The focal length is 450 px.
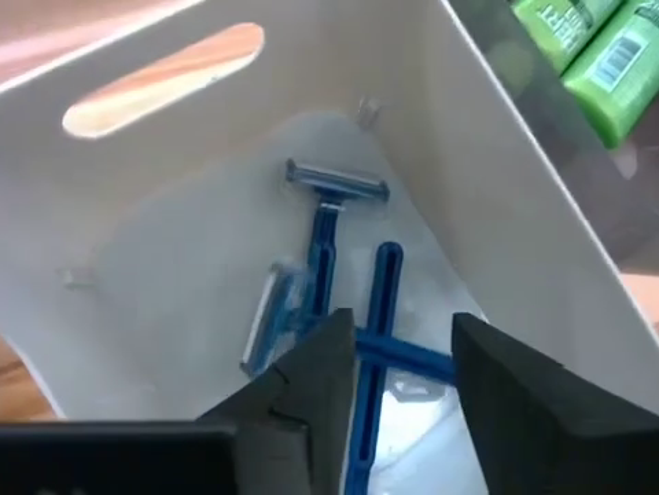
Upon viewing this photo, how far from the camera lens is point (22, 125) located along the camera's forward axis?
11.0cm

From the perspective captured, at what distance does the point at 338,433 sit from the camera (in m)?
0.083

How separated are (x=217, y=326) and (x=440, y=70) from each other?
0.118m

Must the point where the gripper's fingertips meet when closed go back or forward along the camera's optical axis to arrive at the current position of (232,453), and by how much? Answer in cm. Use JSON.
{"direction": "back", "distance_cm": 7.2}

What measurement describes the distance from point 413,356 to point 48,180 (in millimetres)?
132

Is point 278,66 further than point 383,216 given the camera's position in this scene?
No

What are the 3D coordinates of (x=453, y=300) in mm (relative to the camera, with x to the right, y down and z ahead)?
(52, 22, 181)

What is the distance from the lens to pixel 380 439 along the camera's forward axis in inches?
6.83

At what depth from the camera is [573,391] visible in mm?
64

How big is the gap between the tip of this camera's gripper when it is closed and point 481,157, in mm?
56

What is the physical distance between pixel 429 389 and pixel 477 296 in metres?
0.043

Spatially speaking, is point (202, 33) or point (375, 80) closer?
point (202, 33)

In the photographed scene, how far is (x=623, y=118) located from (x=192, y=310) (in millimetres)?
186

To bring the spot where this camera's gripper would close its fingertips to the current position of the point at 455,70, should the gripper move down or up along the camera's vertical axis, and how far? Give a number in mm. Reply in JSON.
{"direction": "up", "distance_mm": 68}

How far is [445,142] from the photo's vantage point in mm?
139

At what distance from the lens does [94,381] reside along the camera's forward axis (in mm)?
139

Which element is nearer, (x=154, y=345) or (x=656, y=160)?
(x=154, y=345)

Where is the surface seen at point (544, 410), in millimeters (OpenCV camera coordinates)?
(30, 23, 60)

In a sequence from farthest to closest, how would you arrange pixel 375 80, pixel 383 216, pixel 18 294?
1. pixel 383 216
2. pixel 375 80
3. pixel 18 294

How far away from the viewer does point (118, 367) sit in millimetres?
155

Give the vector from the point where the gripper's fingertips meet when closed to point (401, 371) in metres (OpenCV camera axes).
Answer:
(0.011, 0.030, 0.069)

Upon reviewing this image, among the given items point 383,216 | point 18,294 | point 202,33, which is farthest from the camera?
point 383,216

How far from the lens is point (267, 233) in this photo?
0.176 m

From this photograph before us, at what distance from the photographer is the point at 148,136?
5.34 inches

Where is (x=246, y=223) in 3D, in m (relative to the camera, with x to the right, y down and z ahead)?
(-0.032, -0.009, 0.176)

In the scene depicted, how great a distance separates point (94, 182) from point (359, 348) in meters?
0.104

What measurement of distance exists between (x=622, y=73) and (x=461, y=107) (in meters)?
0.098
